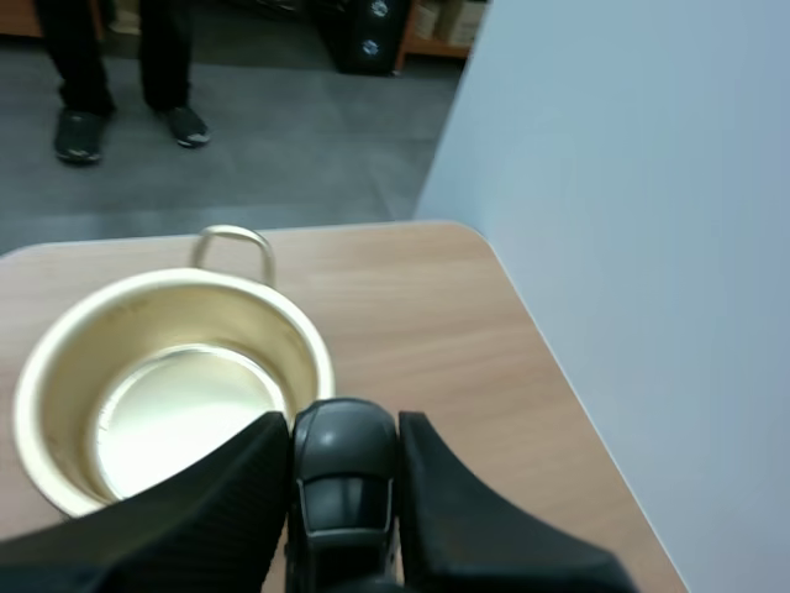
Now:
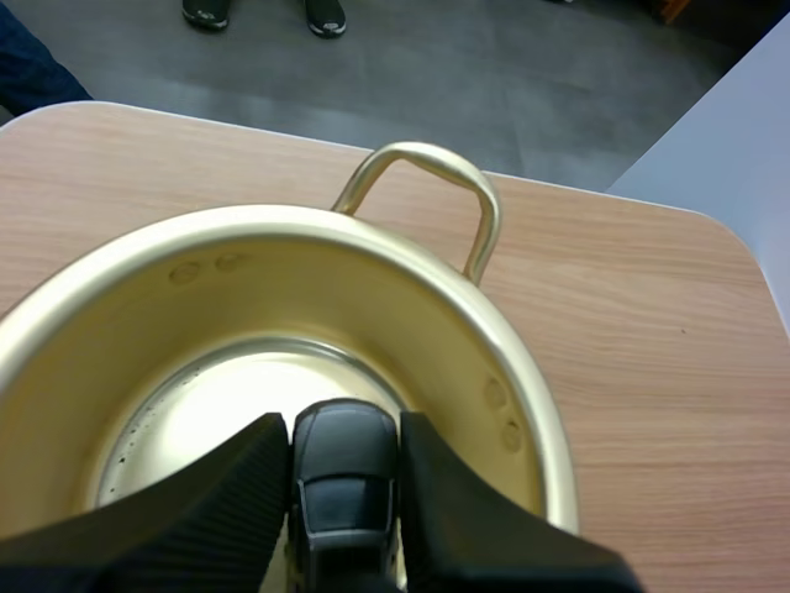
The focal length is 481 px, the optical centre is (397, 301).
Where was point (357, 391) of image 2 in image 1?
[235, 366]
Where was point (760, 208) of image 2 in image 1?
[482, 208]
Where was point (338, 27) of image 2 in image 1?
[203, 137]
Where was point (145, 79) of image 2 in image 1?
[32, 219]
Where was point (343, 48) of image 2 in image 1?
[212, 152]
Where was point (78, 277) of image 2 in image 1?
[70, 321]
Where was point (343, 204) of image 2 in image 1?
[195, 264]
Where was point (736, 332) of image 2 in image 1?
[478, 286]
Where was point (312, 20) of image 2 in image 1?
[178, 136]
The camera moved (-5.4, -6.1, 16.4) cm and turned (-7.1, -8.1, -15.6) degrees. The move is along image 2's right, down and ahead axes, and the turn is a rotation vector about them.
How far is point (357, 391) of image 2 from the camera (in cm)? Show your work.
Same point in image 1: (235, 366)
Lens distortion: small
Corrected for the turn = (235, 366) rotated by (7.1, 8.1, 15.6) degrees = (304, 270)
Disparity in y = 270 - 391 = -121 px
Pixels from centre = 270 - 301 = -31 px
Depth = (focal length × move down - pixels from centre × move ahead) / disparity = (481 × (-6.1) - (-31) × 16.4) / (-121) = (-2934.1 - (-508.4)) / (-121) = -2425.7 / (-121) = 20.0 cm
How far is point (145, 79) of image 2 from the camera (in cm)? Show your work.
Same point in image 1: (32, 219)
Lens distortion: small
Corrected for the turn = (32, 219) rotated by (7.1, 8.1, 15.6) degrees = (157, 84)
Disparity in x = 157 - 145 = 12 px
Pixels from centre = 157 - 397 = -240 px
Depth = (focal length × move right - pixels from centre × move ahead) / disparity = (481 × (-5.4) - (-240) × 16.4) / 12 = (-2597.4 - (-3936)) / 12 = 1338.6 / 12 = 111.5 cm
